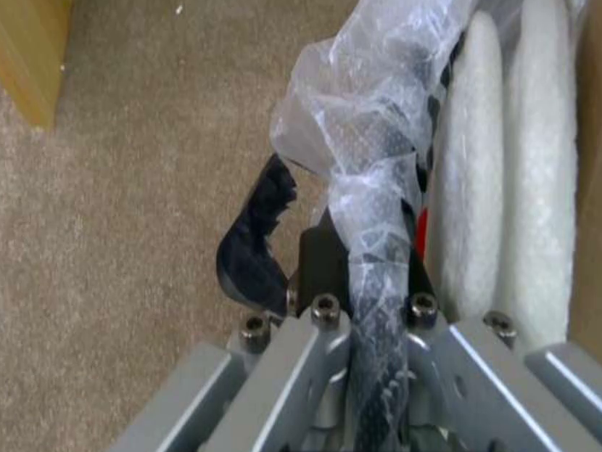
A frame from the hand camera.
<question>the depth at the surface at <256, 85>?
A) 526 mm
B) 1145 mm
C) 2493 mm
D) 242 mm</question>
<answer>A) 526 mm</answer>
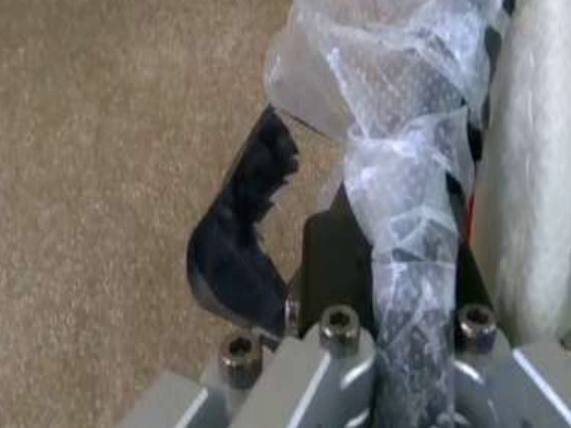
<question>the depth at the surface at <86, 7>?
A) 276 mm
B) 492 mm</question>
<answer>B) 492 mm</answer>
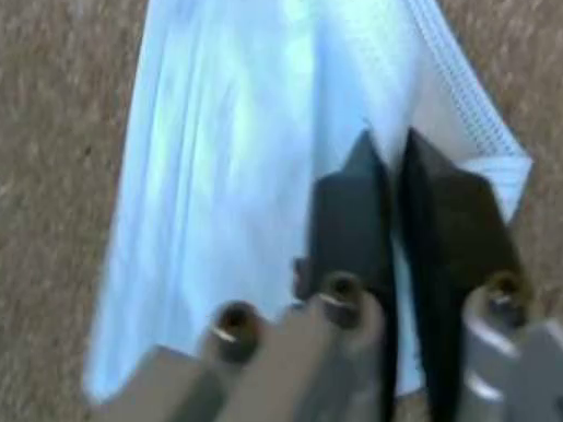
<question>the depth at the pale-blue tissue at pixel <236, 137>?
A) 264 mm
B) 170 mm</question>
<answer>B) 170 mm</answer>
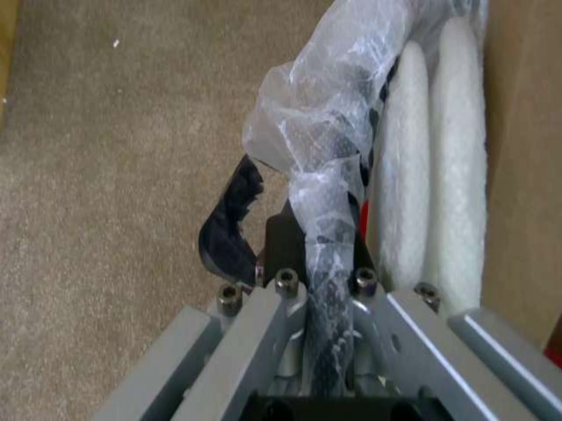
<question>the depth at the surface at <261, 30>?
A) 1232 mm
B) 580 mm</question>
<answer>B) 580 mm</answer>
